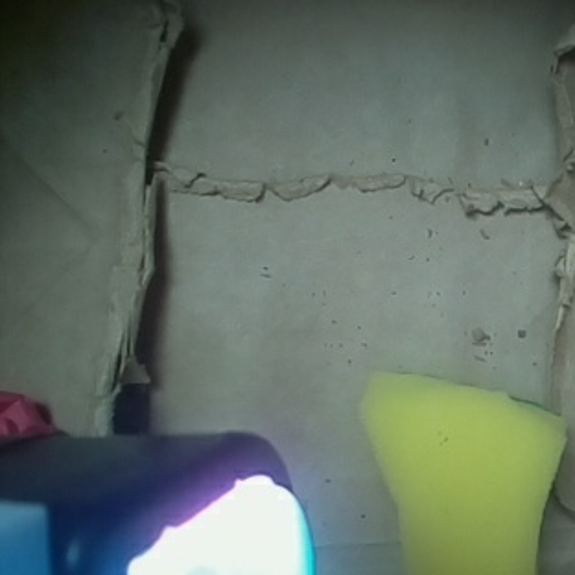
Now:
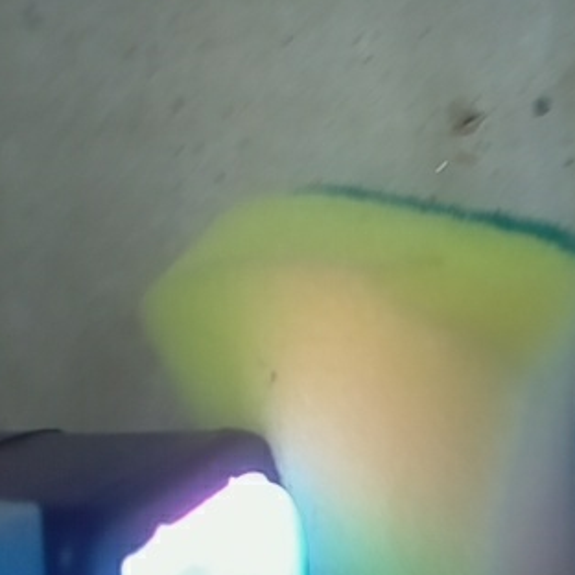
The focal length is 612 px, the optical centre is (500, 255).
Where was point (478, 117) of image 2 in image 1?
[487, 337]
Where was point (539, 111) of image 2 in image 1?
[520, 336]
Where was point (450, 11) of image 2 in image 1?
[477, 283]
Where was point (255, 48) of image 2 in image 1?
[377, 296]
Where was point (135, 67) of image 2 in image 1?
[316, 301]
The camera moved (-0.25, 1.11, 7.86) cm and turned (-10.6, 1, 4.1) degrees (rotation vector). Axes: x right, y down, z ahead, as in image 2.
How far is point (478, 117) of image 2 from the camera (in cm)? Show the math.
Same point in image 1: (487, 337)
Lens distortion: small
Without the rotation = (487, 337) rotated by (10.6, -1, -4.1) degrees = (478, 224)
Disparity in y = 224 − 117 = 107 px
Pixels from centre = 224 − 255 = -31 px
Depth = (focal length × move down − pixels from centre × move ahead) ÷ disparity = (612 × 1.11 − (-31) × 7.86) ÷ 107 = (679.32 − (-243.66)) ÷ 107 = 922.98 ÷ 107 = 8.6 cm
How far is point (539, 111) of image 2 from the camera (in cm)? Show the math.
Same point in image 1: (520, 336)
Lens distortion: small
Without the rotation = (520, 336) rotated by (10.6, -1, -4.1) degrees = (511, 221)
Disparity in y = 221 − 111 = 110 px
Pixels from centre = 221 − 255 = -34 px
Depth = (focal length × move down − pixels from centre × move ahead) ÷ disparity = (612 × 1.11 − (-34) × 7.86) ÷ 110 = (679.32 − (-267.24)) ÷ 110 = 946.56 ÷ 110 = 8.6 cm
